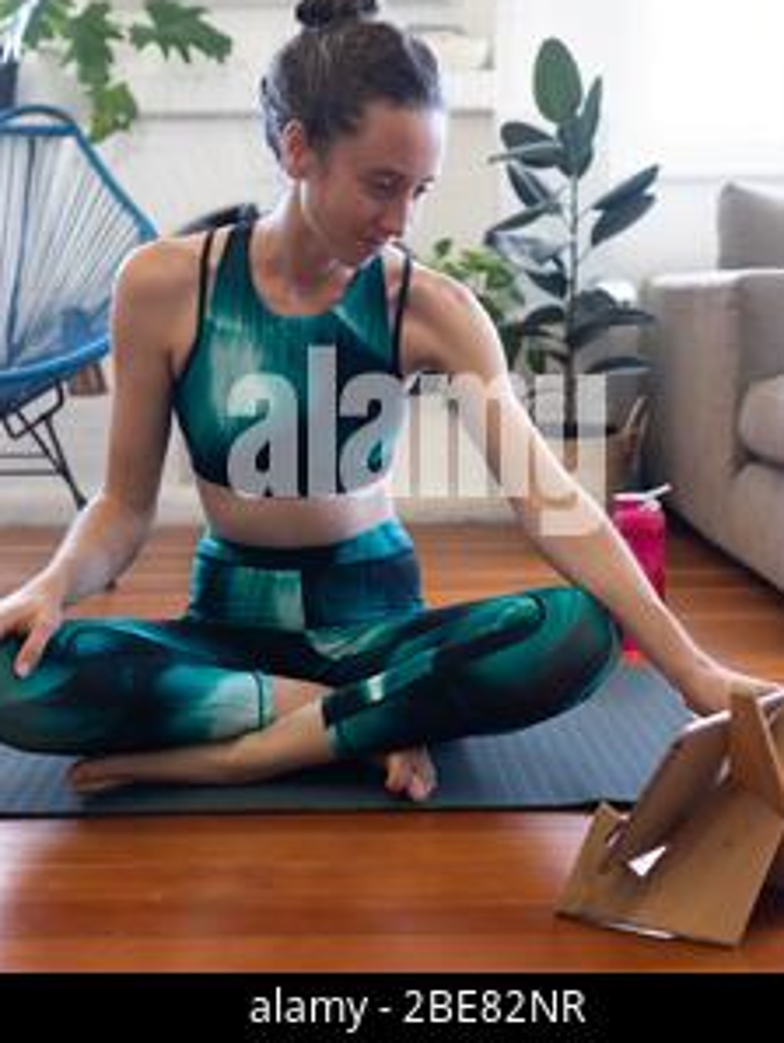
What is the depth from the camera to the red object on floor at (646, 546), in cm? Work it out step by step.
Edges: (662, 485), (659, 596)
Physical size parallel to the image plane: about 16.2 cm
Size in the image = sqrt((662 - 659)^2 + (596 - 485)^2) = 111 px
Focal length: about 1540 px
Distance from the camera = focal length * physical size / size in the image = 1540 * 16.2 / 111 = 224.8 cm
